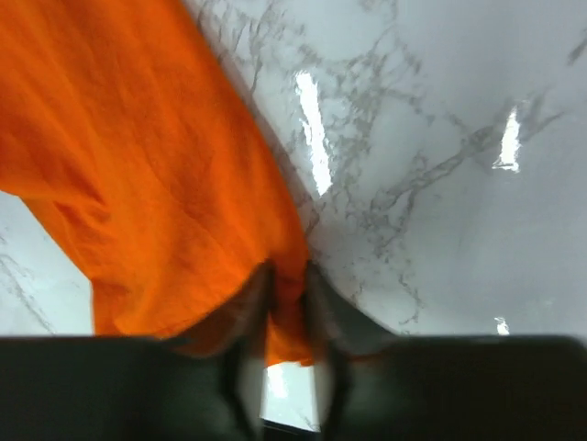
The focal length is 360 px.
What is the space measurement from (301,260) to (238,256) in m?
0.030

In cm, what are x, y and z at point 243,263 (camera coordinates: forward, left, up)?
(15.9, 2.1, -1.8)

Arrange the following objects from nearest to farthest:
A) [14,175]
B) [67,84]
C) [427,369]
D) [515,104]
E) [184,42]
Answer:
1. [427,369]
2. [515,104]
3. [184,42]
4. [67,84]
5. [14,175]

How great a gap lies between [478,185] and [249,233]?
0.281 ft

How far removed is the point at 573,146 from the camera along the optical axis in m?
0.098

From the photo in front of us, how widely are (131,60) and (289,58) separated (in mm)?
63

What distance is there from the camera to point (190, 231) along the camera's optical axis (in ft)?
0.534

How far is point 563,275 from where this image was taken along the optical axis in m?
0.113

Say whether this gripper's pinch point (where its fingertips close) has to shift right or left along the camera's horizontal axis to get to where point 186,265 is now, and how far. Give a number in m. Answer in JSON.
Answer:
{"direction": "left", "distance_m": 0.049}

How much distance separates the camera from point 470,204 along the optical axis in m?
0.115

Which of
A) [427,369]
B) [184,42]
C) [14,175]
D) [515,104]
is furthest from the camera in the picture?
[14,175]

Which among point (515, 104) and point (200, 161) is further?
point (200, 161)

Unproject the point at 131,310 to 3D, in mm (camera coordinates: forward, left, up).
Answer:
(205, 92, -51)

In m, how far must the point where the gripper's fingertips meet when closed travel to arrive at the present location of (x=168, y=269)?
0.064

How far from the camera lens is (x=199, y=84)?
5.12 inches

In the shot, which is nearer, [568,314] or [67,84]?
[568,314]

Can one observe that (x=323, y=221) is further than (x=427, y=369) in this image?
Yes

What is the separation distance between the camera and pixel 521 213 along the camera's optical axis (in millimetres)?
111

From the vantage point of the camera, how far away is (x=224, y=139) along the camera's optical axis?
13.6 cm

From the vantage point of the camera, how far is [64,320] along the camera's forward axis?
0.880ft

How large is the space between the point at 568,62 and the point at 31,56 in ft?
0.661

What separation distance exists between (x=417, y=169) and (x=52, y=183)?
7.02 inches

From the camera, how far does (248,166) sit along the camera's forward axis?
137 millimetres

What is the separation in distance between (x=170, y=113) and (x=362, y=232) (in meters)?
0.088

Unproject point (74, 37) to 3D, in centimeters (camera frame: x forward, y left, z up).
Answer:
(14.1, 8.7, 7.3)

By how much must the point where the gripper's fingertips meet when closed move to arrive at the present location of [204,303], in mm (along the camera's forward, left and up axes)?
(36, 43, -22)

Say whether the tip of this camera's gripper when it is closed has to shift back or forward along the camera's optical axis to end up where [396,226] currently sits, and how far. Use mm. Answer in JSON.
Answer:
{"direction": "back", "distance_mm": 20}
